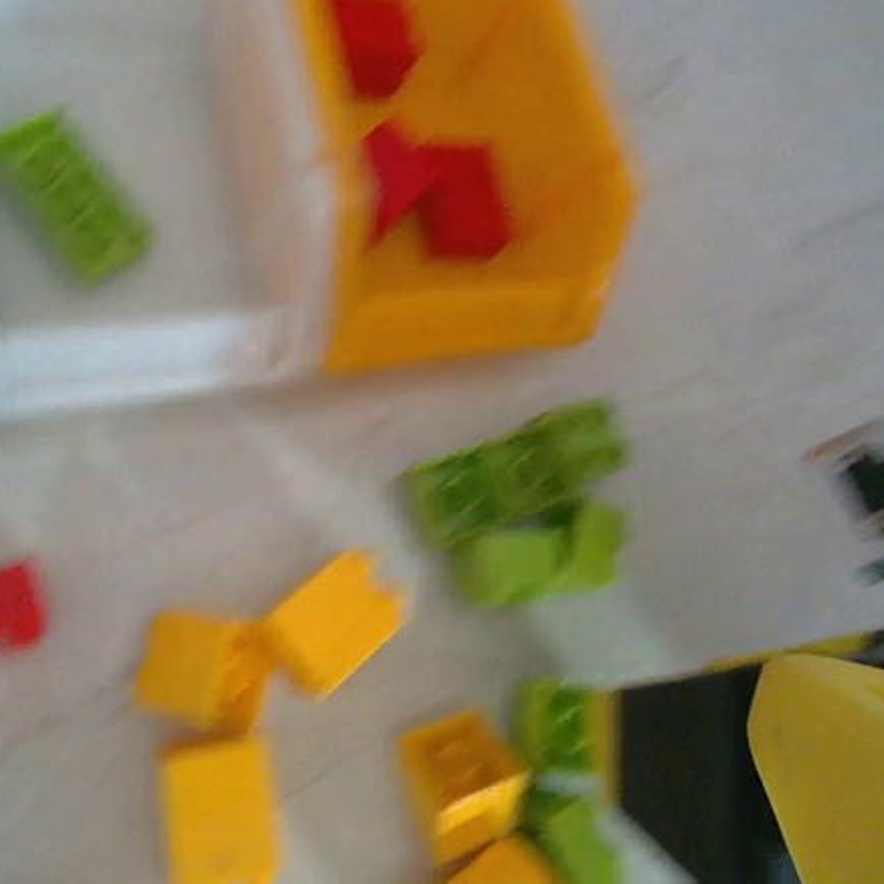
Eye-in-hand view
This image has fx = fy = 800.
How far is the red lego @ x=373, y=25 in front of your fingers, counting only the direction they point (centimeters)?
30.3 centimeters more.

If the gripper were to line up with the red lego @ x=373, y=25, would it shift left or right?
That's right.

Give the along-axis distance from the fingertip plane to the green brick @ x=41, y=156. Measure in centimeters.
Still 23.6 centimeters.

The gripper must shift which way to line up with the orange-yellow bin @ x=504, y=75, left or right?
That's right.

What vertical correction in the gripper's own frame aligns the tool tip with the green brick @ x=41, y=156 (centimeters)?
Move 2.5 centimeters up.

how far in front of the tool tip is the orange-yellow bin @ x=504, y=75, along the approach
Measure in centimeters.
About 30.5 centimeters.

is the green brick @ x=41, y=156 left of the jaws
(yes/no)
Yes

